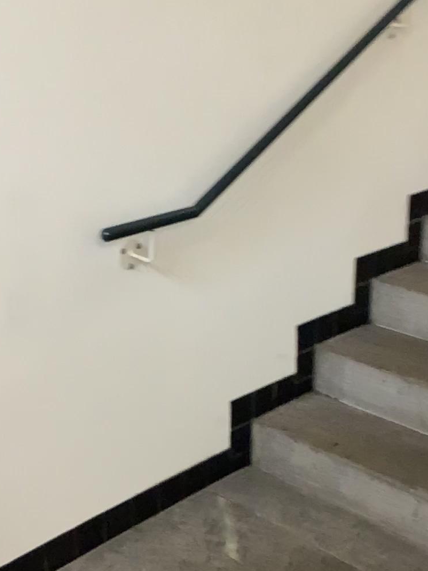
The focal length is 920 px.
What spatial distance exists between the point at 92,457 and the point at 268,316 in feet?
2.39

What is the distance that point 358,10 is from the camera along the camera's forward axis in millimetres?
2802

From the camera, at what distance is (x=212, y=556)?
7.96ft

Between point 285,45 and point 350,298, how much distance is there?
0.94 meters

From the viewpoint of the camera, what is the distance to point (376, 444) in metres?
2.70

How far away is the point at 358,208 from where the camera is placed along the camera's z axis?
3049 mm

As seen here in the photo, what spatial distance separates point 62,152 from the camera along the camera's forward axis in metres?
2.12

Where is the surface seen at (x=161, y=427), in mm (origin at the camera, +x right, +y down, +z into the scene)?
(-150, 404, 2593)

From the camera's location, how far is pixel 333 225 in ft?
9.73

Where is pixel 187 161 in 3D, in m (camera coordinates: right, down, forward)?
(-0.07, -0.33, 2.42)

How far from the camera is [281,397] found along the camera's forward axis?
292 centimetres

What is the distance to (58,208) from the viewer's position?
215 centimetres

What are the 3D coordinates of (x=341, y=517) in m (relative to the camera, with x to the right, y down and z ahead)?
(0.36, 0.66, 2.59)

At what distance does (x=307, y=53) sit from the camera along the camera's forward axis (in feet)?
8.76
